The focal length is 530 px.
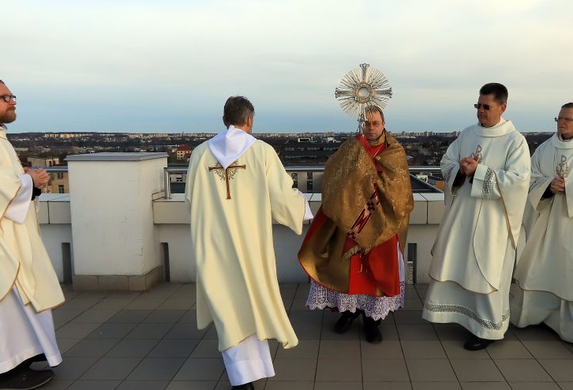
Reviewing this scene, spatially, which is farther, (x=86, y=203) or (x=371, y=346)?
(x=86, y=203)

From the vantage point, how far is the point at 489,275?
159 inches

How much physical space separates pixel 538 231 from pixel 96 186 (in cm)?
427

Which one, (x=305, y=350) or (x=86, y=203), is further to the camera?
(x=86, y=203)

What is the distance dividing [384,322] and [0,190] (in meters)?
3.24

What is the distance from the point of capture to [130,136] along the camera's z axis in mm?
6915

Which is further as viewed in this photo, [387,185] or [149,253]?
[149,253]

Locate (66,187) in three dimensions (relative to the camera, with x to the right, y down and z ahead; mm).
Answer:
(-2587, -90, 6212)

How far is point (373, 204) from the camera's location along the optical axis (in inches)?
164

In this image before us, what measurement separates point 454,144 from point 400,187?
71cm

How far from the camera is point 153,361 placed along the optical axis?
4.04 m

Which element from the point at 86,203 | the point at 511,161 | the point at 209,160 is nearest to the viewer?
the point at 209,160

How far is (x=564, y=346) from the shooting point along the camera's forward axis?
4.11 m

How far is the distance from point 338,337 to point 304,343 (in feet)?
1.02

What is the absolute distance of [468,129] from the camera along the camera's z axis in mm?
4359

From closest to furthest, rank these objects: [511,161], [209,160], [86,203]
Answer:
[209,160], [511,161], [86,203]

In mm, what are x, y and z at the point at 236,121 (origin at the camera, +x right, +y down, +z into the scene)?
(-320, -467, 3352)

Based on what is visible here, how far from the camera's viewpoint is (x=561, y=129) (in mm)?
4121

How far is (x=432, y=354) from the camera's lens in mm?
4017

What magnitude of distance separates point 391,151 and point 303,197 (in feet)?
3.38

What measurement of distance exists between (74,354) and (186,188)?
1.76m

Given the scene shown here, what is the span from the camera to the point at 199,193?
3.42 m

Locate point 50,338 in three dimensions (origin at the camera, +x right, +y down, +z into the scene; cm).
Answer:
(-161, 97, 363)
